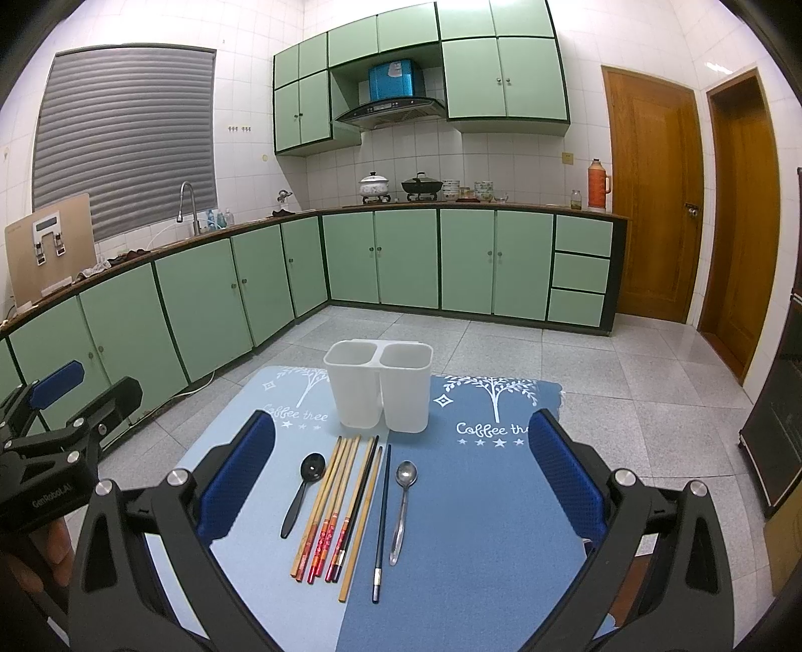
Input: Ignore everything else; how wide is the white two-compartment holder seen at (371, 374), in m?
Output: ~0.145 m
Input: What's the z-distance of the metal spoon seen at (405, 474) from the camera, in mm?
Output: ~376 mm
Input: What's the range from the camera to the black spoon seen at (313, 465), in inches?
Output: ~15.2 in
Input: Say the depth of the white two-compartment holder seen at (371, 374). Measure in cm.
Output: ~42.1 cm
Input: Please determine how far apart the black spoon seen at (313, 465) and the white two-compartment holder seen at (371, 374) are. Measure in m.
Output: ~0.154 m
